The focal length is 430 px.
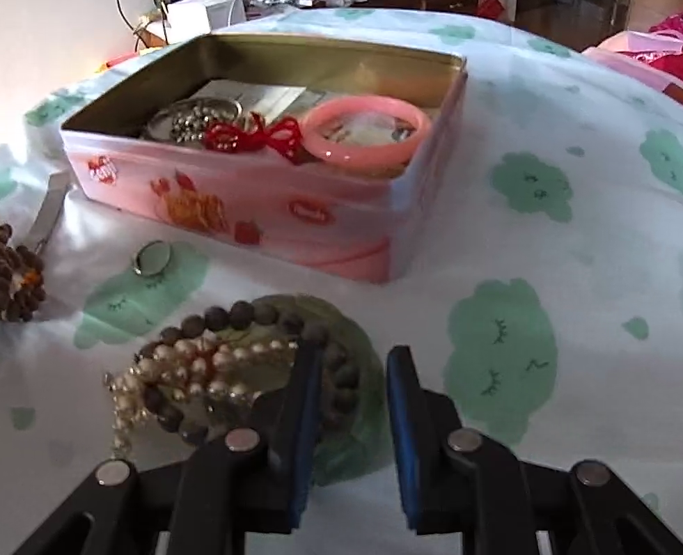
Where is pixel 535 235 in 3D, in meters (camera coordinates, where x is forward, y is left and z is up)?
(0.182, -0.089, 0.019)

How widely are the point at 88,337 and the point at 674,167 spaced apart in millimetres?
343

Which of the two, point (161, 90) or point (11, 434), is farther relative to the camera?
point (161, 90)

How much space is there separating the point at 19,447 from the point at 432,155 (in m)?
0.20

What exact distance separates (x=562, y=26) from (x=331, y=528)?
349.1 centimetres

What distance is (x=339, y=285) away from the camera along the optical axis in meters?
0.17

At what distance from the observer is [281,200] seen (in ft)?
0.52

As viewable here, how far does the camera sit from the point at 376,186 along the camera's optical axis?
13.8 centimetres

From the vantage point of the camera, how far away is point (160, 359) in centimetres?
11.7

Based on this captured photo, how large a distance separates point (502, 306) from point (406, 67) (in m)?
0.17

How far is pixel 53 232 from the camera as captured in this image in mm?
199

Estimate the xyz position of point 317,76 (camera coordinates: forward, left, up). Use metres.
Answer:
(0.276, 0.017, 0.140)

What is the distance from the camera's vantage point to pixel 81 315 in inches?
6.44

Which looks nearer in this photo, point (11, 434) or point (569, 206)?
point (11, 434)

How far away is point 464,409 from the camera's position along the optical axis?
0.433 ft

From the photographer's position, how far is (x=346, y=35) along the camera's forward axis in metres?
0.36

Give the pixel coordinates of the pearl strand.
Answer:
[195, 361]

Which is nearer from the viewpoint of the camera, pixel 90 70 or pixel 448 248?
pixel 448 248
